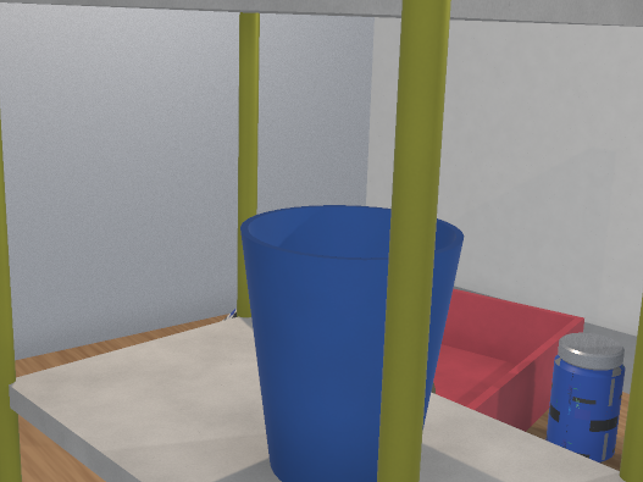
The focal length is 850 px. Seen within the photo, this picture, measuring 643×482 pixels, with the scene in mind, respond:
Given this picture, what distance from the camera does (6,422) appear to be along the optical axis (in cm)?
42.9

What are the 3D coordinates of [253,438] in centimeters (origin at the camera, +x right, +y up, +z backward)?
(-3.0, -8.8, -37.9)

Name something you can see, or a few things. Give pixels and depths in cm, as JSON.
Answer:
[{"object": "jar", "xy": [586, 395], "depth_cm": 75.8}, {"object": "cup", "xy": [330, 338], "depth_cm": 30.6}]

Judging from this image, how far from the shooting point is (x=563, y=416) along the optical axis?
77.5cm

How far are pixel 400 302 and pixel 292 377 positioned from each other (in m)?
0.11

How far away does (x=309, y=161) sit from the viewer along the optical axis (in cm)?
117.7

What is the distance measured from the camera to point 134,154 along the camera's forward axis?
3.320ft

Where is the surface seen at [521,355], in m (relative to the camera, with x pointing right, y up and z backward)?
(0.235, -0.135, -0.992)

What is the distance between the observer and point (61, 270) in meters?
0.99

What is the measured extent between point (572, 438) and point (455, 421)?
1.373 feet

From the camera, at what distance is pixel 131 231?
3.385ft

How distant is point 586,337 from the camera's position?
791 mm

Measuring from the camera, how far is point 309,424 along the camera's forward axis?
0.32 m
